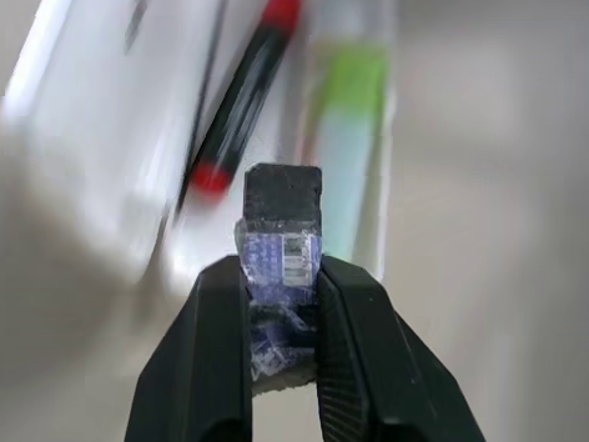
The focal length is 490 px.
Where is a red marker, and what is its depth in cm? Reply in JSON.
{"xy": [212, 172], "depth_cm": 21.8}
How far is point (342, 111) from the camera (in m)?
0.238
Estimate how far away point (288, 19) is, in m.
0.249
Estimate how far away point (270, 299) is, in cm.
8.7
